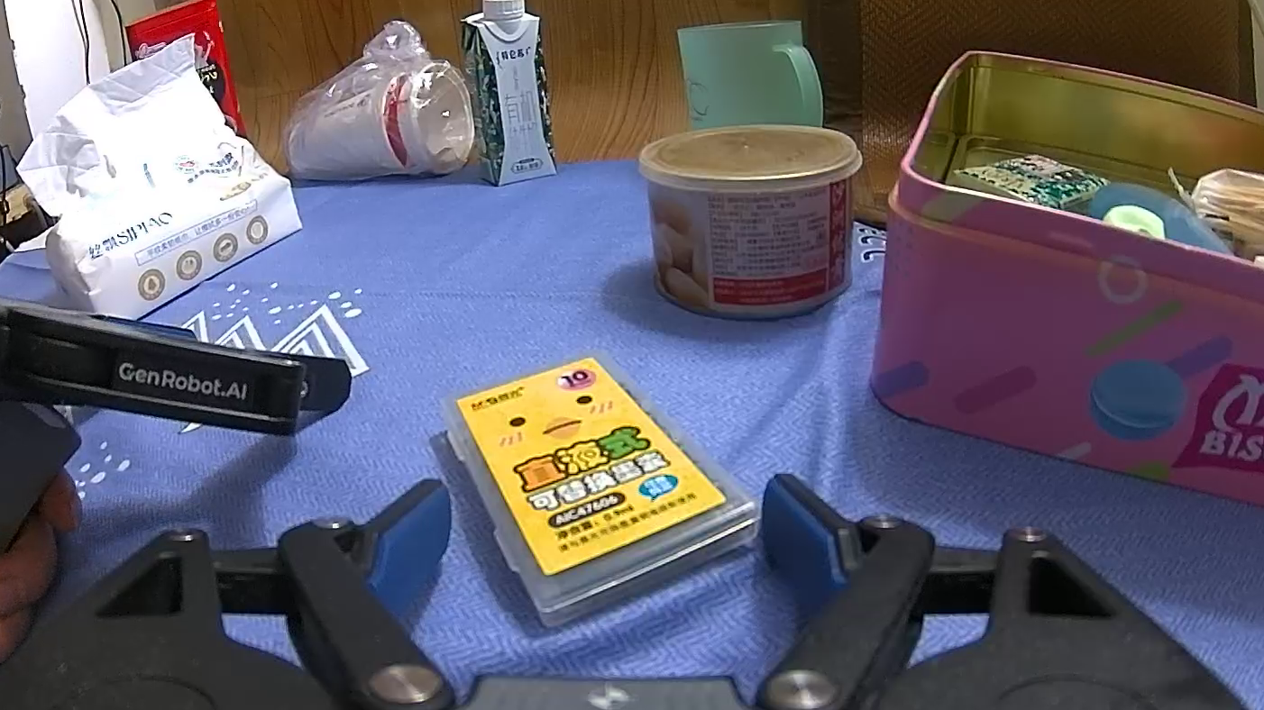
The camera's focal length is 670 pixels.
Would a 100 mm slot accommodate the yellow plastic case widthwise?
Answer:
Yes.
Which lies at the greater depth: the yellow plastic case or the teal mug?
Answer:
The teal mug.
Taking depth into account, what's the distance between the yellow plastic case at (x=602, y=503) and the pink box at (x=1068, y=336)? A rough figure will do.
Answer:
Around 119 mm.
